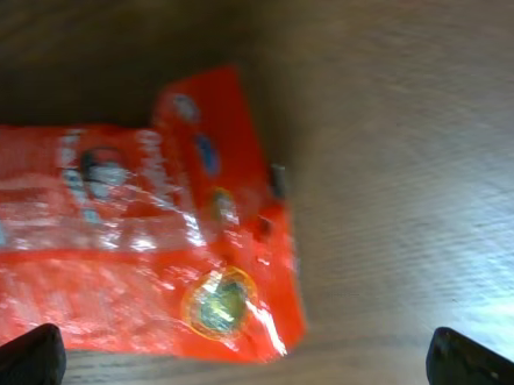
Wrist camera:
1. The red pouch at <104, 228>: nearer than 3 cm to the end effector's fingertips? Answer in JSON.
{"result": false}
